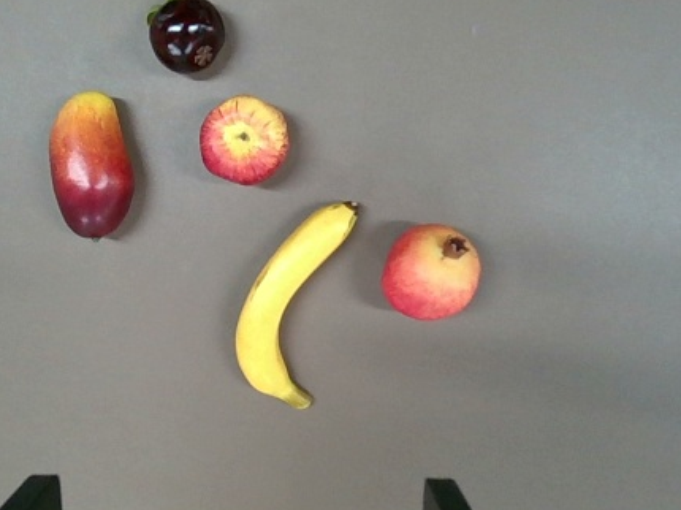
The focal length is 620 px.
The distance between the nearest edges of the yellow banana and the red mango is 4.8 inches.
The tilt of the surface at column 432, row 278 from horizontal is 5°.
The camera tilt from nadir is 8°.
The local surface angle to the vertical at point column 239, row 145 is 87°.
